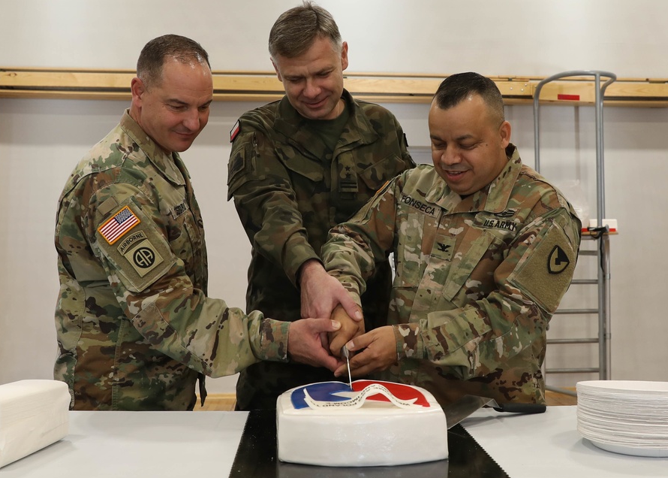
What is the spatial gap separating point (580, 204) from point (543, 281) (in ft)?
10.1

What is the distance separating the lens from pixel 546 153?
485cm

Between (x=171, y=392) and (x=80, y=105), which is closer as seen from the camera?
(x=171, y=392)

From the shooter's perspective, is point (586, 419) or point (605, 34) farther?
point (605, 34)

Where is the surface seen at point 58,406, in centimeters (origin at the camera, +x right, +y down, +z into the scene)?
(-55, 33, 128)

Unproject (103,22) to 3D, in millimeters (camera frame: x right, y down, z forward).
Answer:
(-1605, -1510, 4564)

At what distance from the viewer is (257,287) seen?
2235 mm

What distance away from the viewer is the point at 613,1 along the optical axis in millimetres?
4839

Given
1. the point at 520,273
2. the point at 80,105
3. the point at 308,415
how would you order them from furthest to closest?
the point at 80,105 > the point at 520,273 > the point at 308,415

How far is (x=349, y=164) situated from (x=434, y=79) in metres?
2.75

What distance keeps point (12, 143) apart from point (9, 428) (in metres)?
3.97

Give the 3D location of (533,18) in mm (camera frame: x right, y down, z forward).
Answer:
(1453, -1606, 4784)

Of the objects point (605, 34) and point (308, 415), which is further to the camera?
point (605, 34)

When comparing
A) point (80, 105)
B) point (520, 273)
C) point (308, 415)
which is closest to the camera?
point (308, 415)

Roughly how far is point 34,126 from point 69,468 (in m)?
4.01

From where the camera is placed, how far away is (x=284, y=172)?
213 centimetres

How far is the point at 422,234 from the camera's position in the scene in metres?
1.90

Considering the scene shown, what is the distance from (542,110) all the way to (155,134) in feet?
11.9

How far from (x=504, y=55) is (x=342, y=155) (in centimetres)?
307

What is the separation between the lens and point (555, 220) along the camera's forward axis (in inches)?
67.4

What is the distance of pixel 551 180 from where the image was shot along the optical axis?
4873 millimetres

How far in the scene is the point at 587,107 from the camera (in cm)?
486

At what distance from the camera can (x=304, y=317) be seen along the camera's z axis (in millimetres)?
1805
